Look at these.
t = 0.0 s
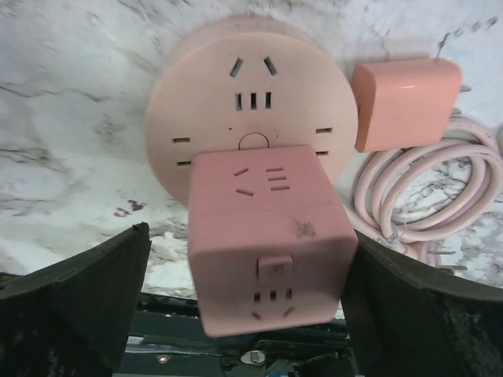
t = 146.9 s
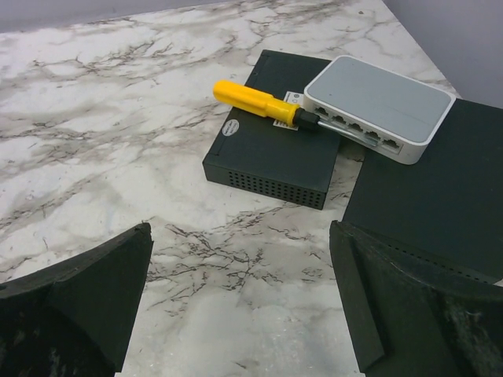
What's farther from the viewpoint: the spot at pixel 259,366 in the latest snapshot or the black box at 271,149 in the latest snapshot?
the black box at 271,149 in the latest snapshot
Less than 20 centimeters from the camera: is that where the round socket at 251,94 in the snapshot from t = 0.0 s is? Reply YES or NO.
YES
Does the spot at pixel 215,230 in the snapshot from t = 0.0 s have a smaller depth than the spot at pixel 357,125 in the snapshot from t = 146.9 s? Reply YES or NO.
YES
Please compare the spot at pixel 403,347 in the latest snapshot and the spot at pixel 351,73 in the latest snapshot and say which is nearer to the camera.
the spot at pixel 403,347 in the latest snapshot
